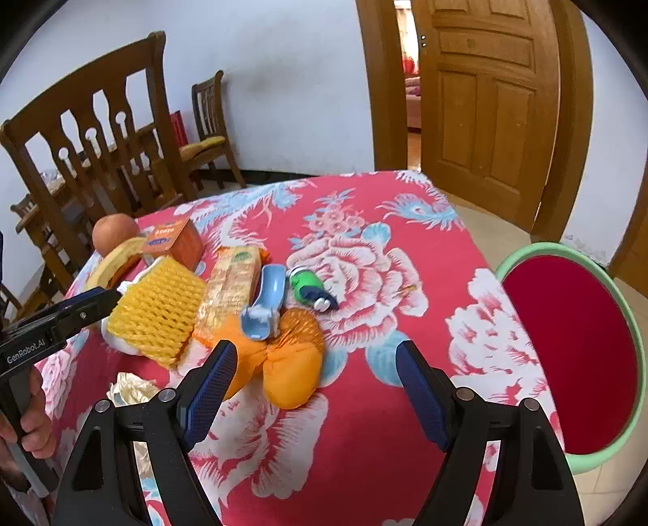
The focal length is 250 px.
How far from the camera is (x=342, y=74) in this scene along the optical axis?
857 mm

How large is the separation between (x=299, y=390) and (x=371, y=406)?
41 mm

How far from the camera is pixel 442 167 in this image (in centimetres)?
124.5

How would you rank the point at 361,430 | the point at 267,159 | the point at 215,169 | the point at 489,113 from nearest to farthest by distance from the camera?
the point at 361,430, the point at 489,113, the point at 267,159, the point at 215,169

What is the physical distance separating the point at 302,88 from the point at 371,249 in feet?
4.084

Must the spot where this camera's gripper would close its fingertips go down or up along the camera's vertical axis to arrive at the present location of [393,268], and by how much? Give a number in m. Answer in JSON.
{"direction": "up", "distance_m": 0.043}

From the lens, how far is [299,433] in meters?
0.116

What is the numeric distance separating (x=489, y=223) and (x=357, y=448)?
135.9cm

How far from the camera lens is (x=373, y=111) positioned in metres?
0.922

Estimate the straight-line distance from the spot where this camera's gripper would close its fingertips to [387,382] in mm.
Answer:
45

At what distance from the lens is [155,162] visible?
3.018ft

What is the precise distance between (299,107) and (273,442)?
1.410 meters

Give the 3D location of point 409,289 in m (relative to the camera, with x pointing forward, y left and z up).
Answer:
(0.176, -0.067, -0.009)

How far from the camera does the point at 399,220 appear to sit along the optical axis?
0.239 m

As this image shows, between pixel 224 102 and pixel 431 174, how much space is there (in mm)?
1441

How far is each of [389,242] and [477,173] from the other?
129.7 centimetres

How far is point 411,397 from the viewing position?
93 millimetres

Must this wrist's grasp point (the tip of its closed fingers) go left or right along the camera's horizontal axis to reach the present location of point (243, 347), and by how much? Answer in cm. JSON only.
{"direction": "left", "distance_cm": 4.3}

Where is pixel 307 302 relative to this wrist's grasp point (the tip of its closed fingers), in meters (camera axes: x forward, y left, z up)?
(0.040, 0.008, 0.019)

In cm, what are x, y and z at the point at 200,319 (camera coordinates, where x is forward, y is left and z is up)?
(16.4, 8.4, -3.0)

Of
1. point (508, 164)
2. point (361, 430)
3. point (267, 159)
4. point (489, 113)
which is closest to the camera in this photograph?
point (361, 430)

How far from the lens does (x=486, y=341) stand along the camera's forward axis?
0.133 metres

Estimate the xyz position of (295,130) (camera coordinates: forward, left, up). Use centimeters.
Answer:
(123.4, 12.5, 82.8)

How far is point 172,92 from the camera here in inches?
54.35

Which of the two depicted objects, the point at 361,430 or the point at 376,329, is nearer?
the point at 361,430

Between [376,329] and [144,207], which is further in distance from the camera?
[144,207]

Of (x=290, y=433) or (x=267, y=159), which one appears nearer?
(x=290, y=433)
